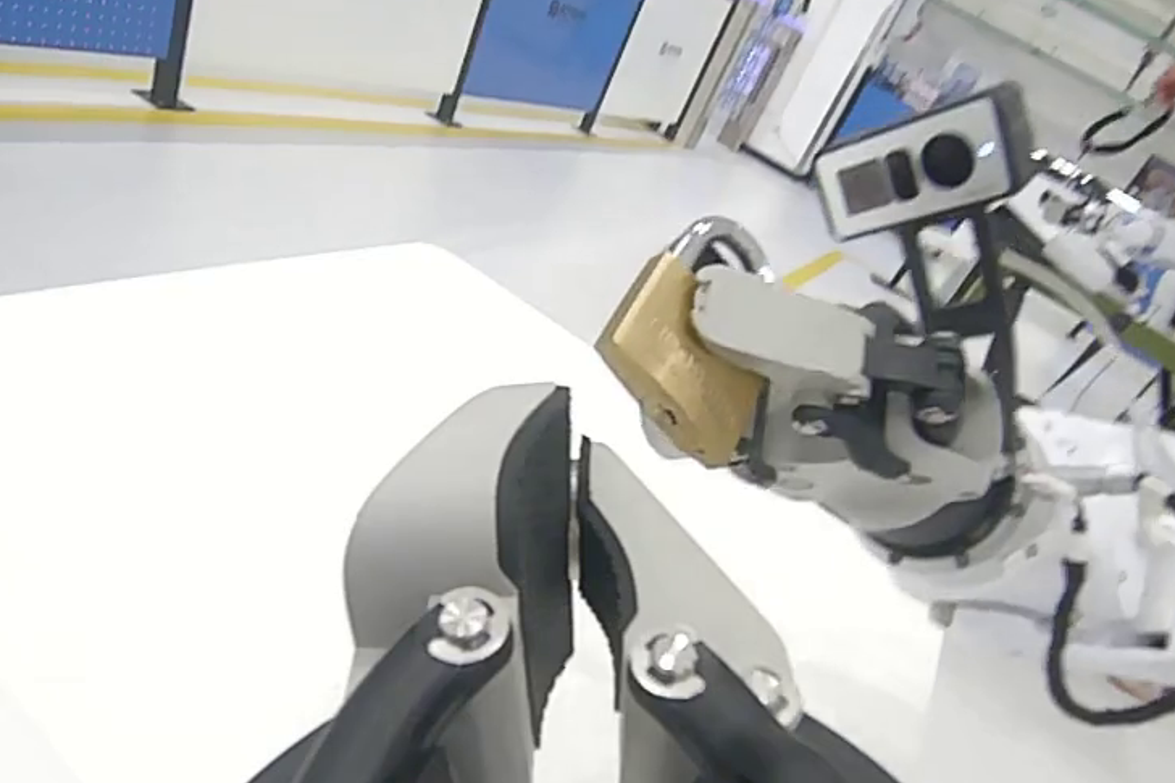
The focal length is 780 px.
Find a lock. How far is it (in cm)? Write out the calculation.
Pixel: (693, 394)
Edges: (629, 291), (747, 437)
Span in pixels = sqrt((747 - 629)^2 + (437 - 291)^2) = 188 px
Actual span ≈ 4.7 cm
Distance = focal length * actual span / span in pixels = 780 * 4.7 / 188 = 19.5 cm
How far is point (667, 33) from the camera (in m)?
4.618
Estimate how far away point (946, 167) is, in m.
0.250
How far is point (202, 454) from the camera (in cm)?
41.6
